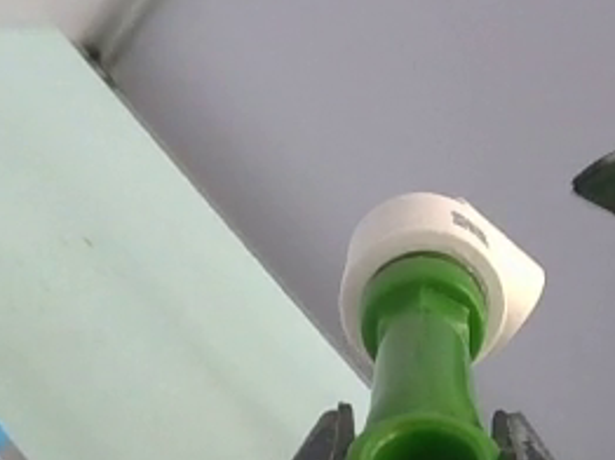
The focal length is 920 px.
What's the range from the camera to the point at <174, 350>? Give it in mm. Depth: 742 mm.
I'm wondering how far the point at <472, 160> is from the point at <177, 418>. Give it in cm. 36.3 cm or so.
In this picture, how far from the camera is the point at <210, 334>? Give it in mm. It's roughly 781 mm from the lens.
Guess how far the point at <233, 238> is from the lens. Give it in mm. Its depth is about 905 mm.
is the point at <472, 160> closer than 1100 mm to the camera yes
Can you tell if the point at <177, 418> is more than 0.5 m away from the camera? yes
